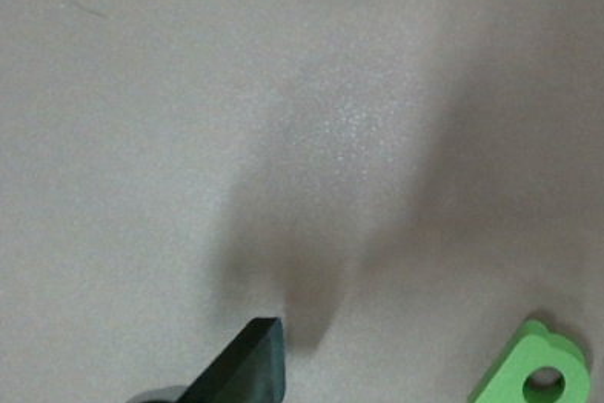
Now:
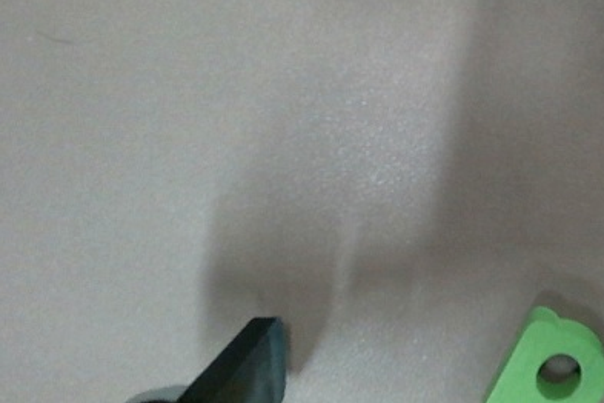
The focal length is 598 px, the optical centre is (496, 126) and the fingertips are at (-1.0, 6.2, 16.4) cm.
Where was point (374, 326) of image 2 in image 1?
[370, 320]
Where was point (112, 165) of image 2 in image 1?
[134, 140]
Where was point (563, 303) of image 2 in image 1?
[554, 318]
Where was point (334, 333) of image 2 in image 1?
[332, 324]
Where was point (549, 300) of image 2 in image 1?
[541, 314]
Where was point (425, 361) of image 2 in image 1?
[418, 359]
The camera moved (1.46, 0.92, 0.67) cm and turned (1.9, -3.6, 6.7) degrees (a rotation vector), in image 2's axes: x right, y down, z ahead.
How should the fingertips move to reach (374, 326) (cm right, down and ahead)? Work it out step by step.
Same point in image 1: (370, 320)
Lens distortion: small
Without the rotation = (370, 320) rotated by (-1.9, 3.6, -6.7) degrees = (432, 351)
Parallax in x = 432 - 374 = 58 px
Pixels from centre = 432 - 496 = -64 px
Depth = (focal length * move right - pixels from centre * move ahead) / parallax = (598 * 1.46 - (-64) * 0.67) / 58 = (873.08 - (-42.88)) / 58 = 915.96 / 58 = 15.8 cm
Right of the camera = (x - centre x) * depth / focal length = (374 - 496) * 15.8 / 598 = -3.2 cm
Down from the camera = (y - centre y) * depth / focal length = (326 - 126) * 15.8 / 598 = 5.3 cm
Offset = (right, down, depth) - fingertips = (-3.2, 5.3, 15.8) - (-1.0, 6.2, 16.4) = (-2.2, -0.9, -0.6) cm
Would the fingertips close on that exact spot? maybe
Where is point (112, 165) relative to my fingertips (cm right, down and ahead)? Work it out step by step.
Same point in image 1: (134, 140)
Lens distortion: small
Without the rotation = (134, 140) rotated by (-1.9, 3.6, -6.7) degrees = (188, 198)
Parallax in x = 188 - 112 = 76 px
Pixels from centre = 188 - 496 = -308 px
Depth = (focal length * move right - pixels from centre * move ahead) / parallax = (598 * 1.46 - (-308) * 0.67) / 76 = (873.08 - (-206.36)) / 76 = 1079.44 / 76 = 14.2 cm
Right of the camera = (x - centre x) * depth / focal length = (112 - 496) * 14.2 / 598 = -9.1 cm
Down from the camera = (y - centre y) * depth / focal length = (165 - 126) * 14.2 / 598 = 0.9 cm
Offset = (right, down, depth) - fingertips = (-9.1, 0.9, 14.2) - (-1.0, 6.2, 16.4) = (-8.1, -5.3, -2.2) cm
Would the fingertips close on that exact spot? no
